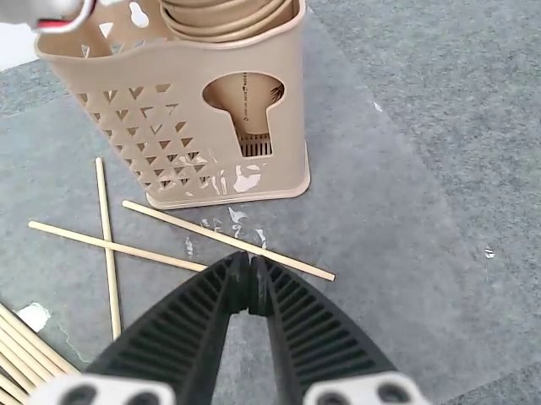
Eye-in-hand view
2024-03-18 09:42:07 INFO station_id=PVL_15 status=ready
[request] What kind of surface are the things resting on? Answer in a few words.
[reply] A grey speckled surface
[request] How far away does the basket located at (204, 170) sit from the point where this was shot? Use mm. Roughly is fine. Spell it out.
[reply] two hundred eighty-eight millimetres
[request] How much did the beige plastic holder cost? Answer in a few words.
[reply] Can't tell from the photo
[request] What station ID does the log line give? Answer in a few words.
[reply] PVL_15
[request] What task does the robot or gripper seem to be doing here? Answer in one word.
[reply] Tidying
